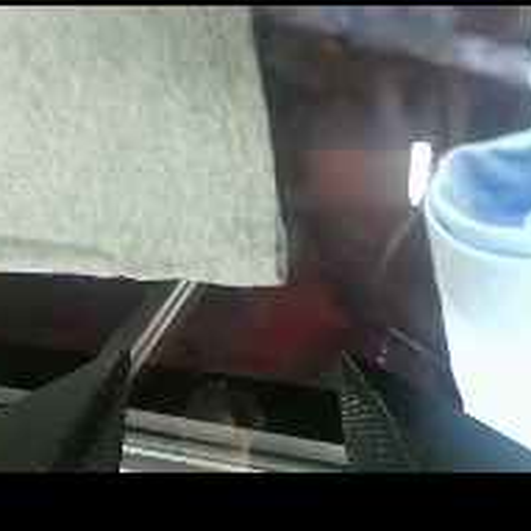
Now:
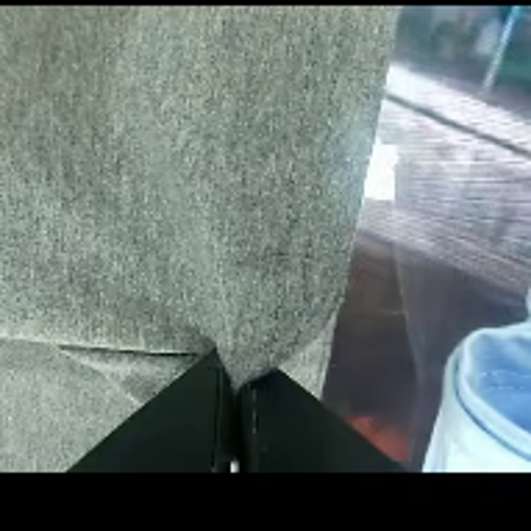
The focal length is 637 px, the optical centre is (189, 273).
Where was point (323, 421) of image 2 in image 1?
on the gripper
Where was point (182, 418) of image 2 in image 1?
on the gripper
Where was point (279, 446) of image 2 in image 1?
on the gripper
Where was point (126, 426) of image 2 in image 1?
on the gripper
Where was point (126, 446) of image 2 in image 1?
on the gripper
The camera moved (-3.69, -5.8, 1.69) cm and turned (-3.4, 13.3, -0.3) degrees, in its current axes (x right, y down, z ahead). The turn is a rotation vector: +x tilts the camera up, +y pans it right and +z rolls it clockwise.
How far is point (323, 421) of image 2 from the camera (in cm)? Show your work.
In image 1: it moves with the camera, so can't triangulate
Estimated depth ≈ 11.9 cm
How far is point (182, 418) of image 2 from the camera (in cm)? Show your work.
In image 1: it moves with the camera, so can't triangulate
Estimated depth ≈ 11.9 cm
